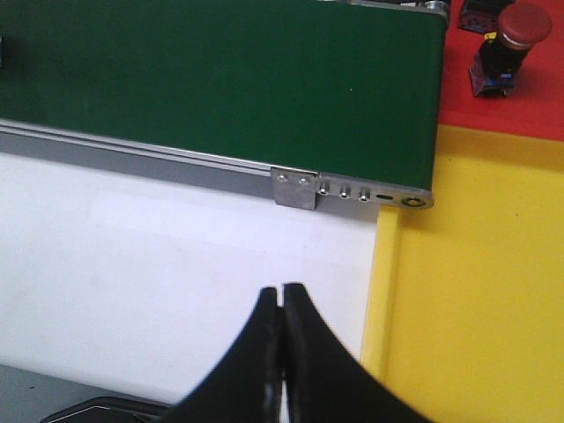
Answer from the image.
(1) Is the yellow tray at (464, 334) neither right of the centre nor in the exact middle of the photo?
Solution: no
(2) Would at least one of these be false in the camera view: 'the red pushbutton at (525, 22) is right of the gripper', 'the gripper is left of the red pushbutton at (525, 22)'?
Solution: no
